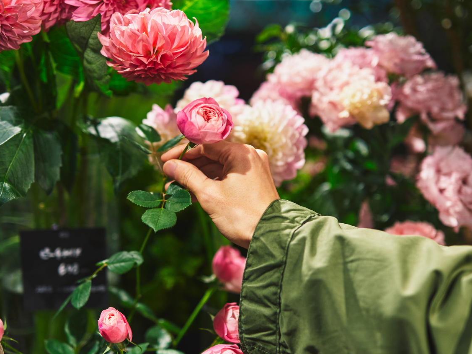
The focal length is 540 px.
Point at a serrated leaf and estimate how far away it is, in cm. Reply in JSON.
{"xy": [10, 168], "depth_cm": 50.1}
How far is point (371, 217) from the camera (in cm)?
76.2
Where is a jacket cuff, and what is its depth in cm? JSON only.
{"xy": [267, 279], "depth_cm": 43.5}
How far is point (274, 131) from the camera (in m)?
0.578
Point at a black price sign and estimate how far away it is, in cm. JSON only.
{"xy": [60, 265], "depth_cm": 60.8}
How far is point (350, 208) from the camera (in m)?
0.732
